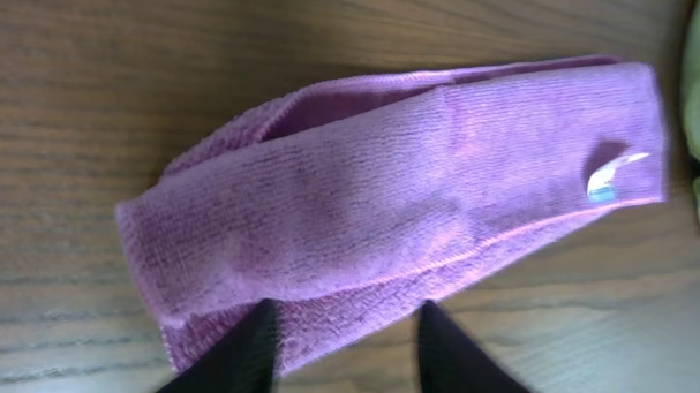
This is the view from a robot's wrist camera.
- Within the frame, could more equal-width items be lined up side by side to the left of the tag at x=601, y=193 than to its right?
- Yes
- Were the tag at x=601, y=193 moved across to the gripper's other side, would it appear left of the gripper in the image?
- Yes
